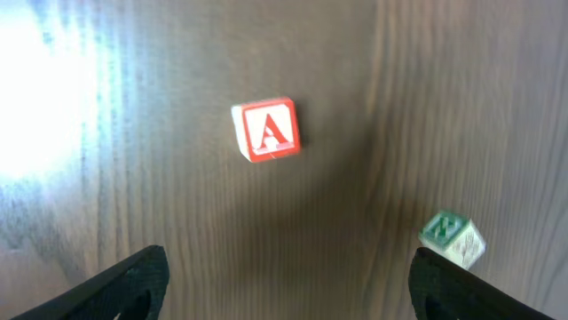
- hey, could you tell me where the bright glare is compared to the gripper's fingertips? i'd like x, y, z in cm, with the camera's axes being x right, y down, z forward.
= (-12.3, -7.8, 5.3)
